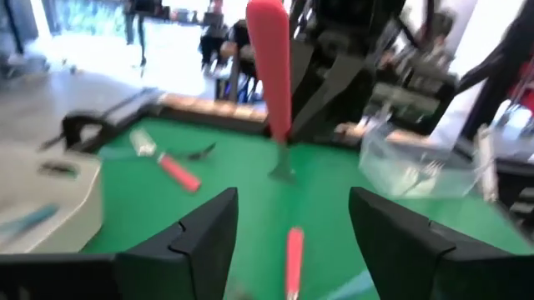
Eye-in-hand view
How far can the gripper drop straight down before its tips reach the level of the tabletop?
I'd estimate 19.3 cm.
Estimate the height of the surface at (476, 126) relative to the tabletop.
Its height is 9.8 cm.
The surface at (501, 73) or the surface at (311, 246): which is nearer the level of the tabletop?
It's the surface at (311, 246).
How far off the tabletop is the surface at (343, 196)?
Its height is 0.0 cm.
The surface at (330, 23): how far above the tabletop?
Its height is 25.4 cm.
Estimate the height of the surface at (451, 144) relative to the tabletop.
Its height is 5.1 cm.
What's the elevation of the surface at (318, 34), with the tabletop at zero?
Its height is 24.5 cm.
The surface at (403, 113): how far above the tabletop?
Its height is 19.7 cm.
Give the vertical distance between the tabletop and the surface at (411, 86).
It's 22.1 cm up.
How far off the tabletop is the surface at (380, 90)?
Its height is 21.3 cm.
